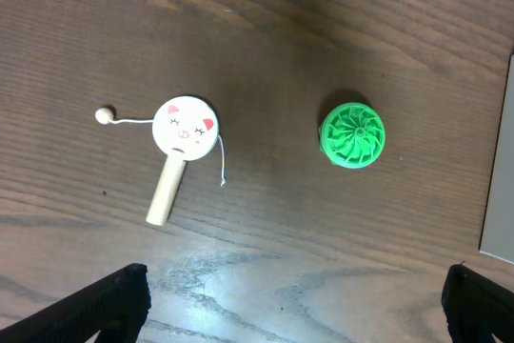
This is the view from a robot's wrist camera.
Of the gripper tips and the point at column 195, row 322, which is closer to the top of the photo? The gripper tips are closer to the top edge than the point at column 195, row 322.
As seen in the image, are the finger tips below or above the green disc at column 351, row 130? The finger tips appear below the green disc at column 351, row 130 in the image.
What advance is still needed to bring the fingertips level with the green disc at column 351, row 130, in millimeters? Approx. 158 millimetres.
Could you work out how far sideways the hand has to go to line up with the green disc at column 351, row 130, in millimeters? It comes to 47 millimetres to the right.
